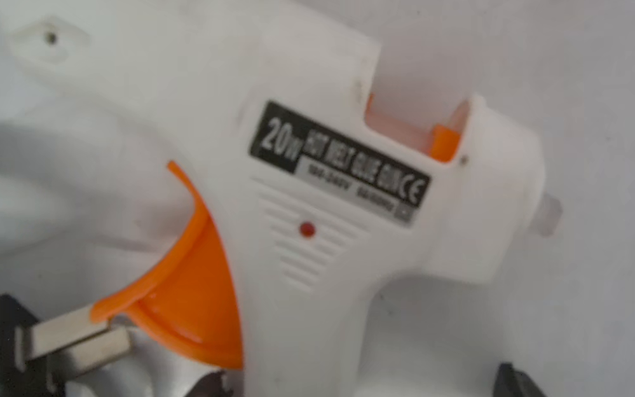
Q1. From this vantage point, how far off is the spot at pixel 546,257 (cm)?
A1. 8.8 cm

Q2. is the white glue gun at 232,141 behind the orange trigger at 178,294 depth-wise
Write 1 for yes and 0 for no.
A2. 0

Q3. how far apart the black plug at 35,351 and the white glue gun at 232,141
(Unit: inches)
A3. 2.4 in

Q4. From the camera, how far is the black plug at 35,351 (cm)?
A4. 9.6 cm

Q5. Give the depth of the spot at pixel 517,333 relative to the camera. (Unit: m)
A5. 0.093 m

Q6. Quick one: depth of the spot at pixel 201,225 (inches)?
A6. 3.5 in

